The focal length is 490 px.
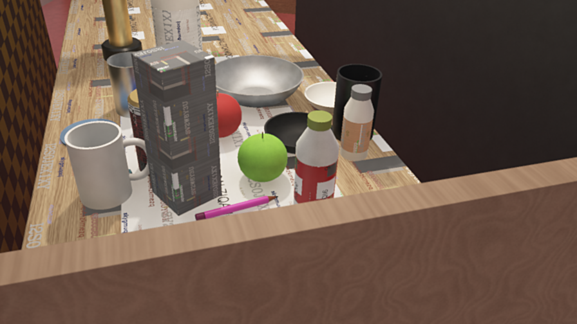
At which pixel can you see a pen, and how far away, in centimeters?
(234, 207), 66.0 centimeters

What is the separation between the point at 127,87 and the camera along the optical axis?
2.736ft

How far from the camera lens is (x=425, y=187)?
268mm

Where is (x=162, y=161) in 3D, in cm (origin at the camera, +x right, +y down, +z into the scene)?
(-16.0, 0.0, 62.7)

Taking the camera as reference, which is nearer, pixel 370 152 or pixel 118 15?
pixel 370 152

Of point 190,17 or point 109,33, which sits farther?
point 109,33

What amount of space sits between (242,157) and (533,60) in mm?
579

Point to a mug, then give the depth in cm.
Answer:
(102, 164), 62.5 cm

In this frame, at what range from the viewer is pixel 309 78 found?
1.028m

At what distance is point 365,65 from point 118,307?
65.9 centimetres

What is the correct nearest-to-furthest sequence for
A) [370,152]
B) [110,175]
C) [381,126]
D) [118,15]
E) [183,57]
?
1. [183,57]
2. [110,175]
3. [370,152]
4. [118,15]
5. [381,126]

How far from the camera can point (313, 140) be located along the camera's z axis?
607 millimetres

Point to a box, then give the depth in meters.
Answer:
(179, 123), 0.588 meters

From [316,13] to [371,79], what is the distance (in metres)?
1.208

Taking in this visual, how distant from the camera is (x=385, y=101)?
1.479 meters

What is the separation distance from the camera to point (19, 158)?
1.277 metres

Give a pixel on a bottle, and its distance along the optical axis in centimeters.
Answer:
[316,160], 61.1 centimeters

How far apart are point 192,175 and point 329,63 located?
52.36 inches

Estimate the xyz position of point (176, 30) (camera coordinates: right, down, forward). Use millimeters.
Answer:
(-204, -240, 897)

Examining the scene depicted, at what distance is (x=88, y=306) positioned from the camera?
0.731 ft

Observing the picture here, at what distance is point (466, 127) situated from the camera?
111.6cm
